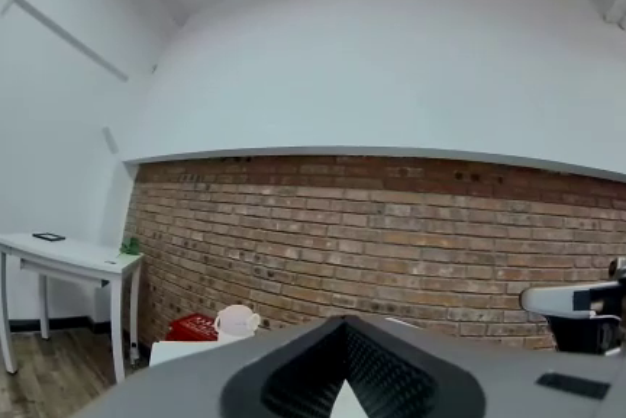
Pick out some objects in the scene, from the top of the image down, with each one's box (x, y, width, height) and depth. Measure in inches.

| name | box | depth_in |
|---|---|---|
| red plastic basket | [165, 314, 52, 27] | 33.6 |
| white table | [149, 341, 84, 26] | 12.8 |

